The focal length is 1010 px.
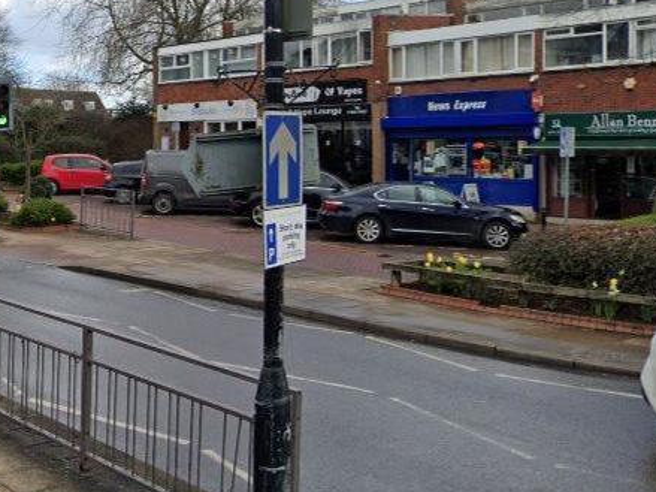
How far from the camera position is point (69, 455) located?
704cm

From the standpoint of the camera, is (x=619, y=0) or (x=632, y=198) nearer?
(x=632, y=198)

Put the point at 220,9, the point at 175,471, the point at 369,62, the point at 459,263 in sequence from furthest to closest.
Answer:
the point at 220,9 > the point at 369,62 > the point at 459,263 > the point at 175,471

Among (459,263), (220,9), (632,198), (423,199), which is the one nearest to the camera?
(459,263)

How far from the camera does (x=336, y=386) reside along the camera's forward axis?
32.1 ft

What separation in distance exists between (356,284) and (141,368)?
21.7 feet

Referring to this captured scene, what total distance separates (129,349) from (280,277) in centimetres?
724

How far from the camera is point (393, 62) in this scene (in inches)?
1324

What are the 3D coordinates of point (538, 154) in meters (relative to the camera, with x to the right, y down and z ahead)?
(6.20, -2.69, 28.98)

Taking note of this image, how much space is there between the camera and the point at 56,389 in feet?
23.8

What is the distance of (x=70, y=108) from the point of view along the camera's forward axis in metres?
66.4

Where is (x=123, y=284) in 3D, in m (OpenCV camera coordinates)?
(-3.24, 0.55, 17.03)

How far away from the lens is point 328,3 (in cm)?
4947

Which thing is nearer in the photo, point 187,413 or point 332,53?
point 187,413

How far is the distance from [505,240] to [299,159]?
16.5 m

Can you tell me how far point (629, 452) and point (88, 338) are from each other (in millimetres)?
3927

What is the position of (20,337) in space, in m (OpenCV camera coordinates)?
(-2.10, 0.59, 7.46)

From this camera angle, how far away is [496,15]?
40900 millimetres

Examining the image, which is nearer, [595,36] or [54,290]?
[54,290]

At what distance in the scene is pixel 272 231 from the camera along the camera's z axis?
4.69m

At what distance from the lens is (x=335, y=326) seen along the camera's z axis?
1319 cm

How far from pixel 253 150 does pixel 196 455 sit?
22.9m

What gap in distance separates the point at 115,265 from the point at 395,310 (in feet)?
21.8
